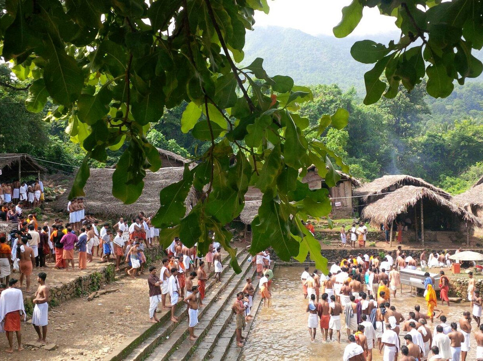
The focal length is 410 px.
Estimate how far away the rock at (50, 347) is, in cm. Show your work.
Endpoints: (42, 348), (57, 346)
True span: about 23.5 cm
Span in pixels = sqrt((57 - 42)^2 + (348 - 346)^2) = 15 px
Distance = focal length * true span / span in pixels = 410 * 23.5 / 15 = 642.3 cm
